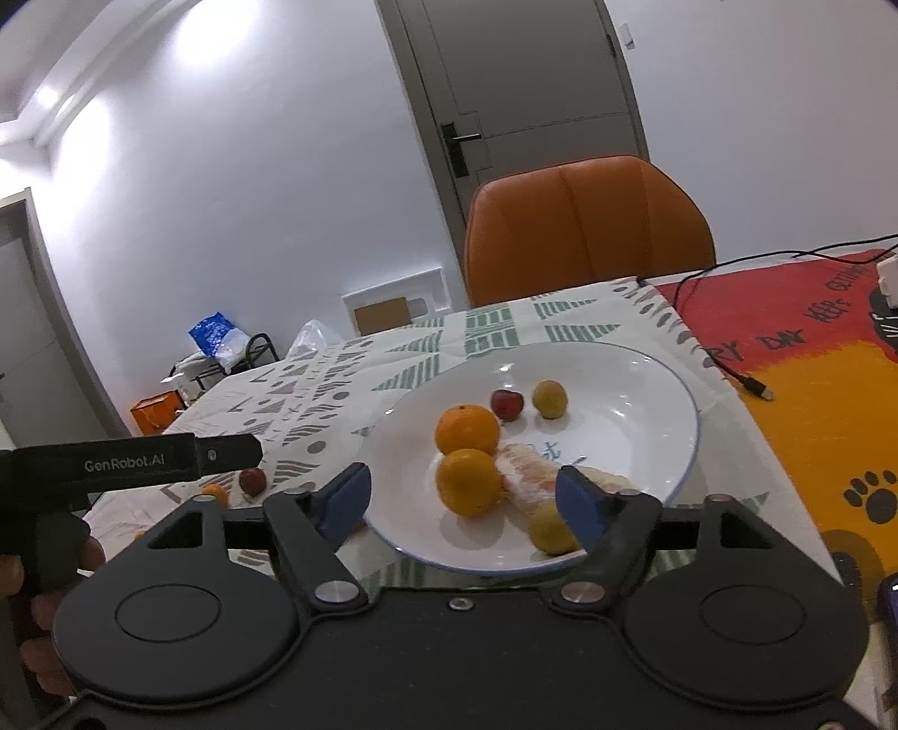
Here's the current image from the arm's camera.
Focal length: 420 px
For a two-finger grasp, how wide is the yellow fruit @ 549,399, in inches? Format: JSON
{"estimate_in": 1.1}
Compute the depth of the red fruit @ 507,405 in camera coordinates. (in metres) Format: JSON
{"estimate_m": 0.302}
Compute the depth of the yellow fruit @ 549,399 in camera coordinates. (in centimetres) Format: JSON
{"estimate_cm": 29.3}
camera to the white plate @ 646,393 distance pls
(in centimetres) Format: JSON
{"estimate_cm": 25.6}
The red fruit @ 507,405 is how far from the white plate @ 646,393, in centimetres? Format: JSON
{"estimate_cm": 10.0}
